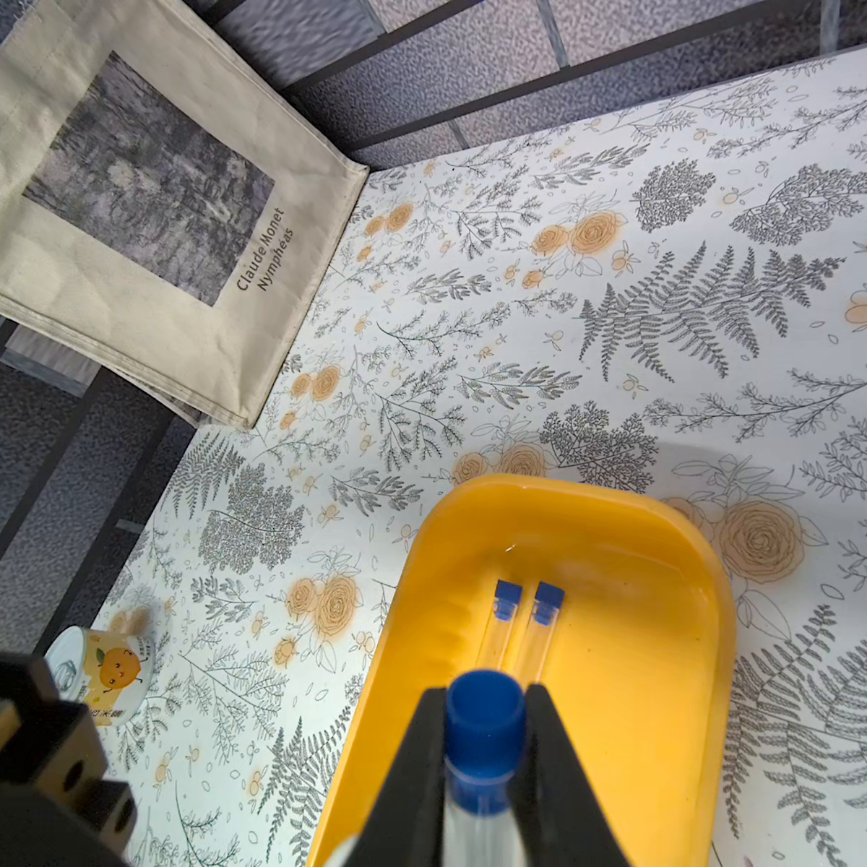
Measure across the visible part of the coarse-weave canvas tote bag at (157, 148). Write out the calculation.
Actual size ≈ 34.7 cm
Edges: (55, 338), (218, 37)
Size in pixels = sqrt((218 - 55)^2 + (338 - 37)^2) = 342 px
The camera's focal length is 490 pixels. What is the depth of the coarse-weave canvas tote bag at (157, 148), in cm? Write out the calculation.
Depth = focal length * actual size / size in pixels = 490 * 34.7 / 342 = 49.7 cm
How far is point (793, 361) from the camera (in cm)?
27.2
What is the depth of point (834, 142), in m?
0.312
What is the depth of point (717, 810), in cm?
21.2
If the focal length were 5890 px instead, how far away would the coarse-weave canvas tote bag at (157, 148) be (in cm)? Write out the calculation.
Depth = focal length * actual size / size in pixels = 5890 * 34.7 / 342 = 597.6 cm
